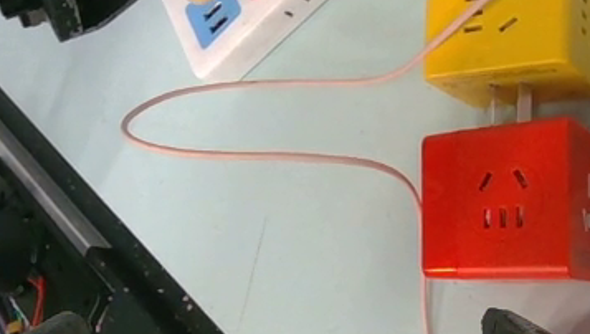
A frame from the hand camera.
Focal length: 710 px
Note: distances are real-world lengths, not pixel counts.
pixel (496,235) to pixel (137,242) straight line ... 11 in
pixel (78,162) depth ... 21 in
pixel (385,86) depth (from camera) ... 15 in
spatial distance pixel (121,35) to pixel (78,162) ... 4 in
